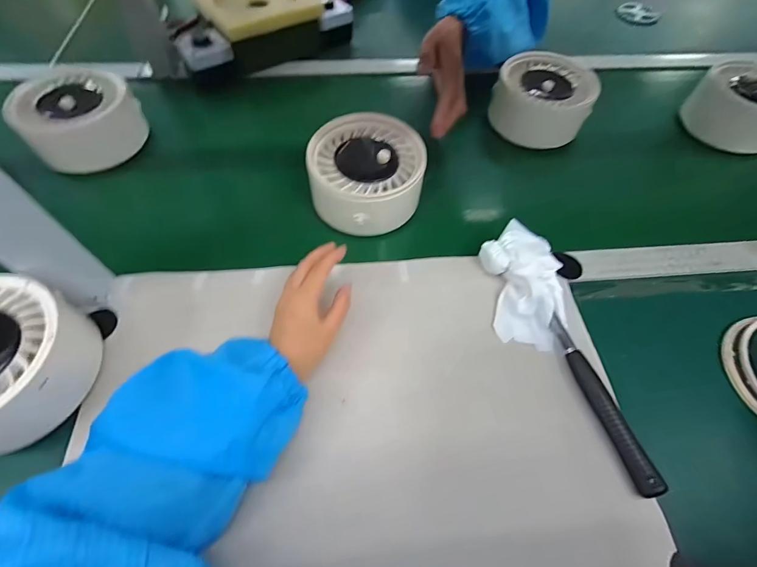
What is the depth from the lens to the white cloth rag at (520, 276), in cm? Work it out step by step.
Edges: (513, 218), (540, 351)
Real size across the line of sight ≈ 14.9 cm
Size in pixels = √((540 - 513)² + (351 - 218)²) = 136 px
Focal length ≈ 370 px
Distance = focal length × real size / size in pixels = 370 × 14.9 / 136 = 40.5 cm
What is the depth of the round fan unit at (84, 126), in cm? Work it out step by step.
Edges: (3, 120), (147, 120)
Real size across the line of sight ≈ 19.9 cm
Size in pixels = 147 - 3 = 144 px
Distance = focal length × real size / size in pixels = 370 × 19.9 / 144 = 51.1 cm
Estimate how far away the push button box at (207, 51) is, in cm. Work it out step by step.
Edges: (183, 59), (229, 42)
Real size across the line of sight ≈ 7.9 cm
Size in pixels = √((229 - 183)² + (59 - 42)²) = 49 px
Distance = focal length × real size / size in pixels = 370 × 7.9 / 49 = 59.7 cm
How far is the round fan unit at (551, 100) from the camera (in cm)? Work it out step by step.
Edges: (491, 92), (600, 92)
Real size across the line of sight ≈ 16.4 cm
Size in pixels = 600 - 491 = 109 px
Distance = focal length × real size / size in pixels = 370 × 16.4 / 109 = 55.7 cm
